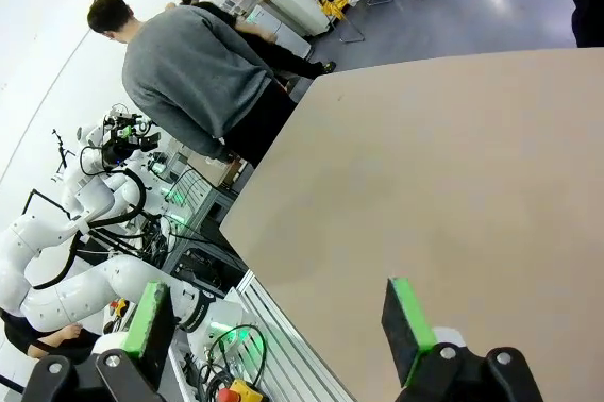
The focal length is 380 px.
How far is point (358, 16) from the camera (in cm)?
379.5
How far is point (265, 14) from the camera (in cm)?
382.4
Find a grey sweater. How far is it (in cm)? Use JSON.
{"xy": [194, 76], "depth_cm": 139.8}
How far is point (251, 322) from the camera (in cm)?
101.8
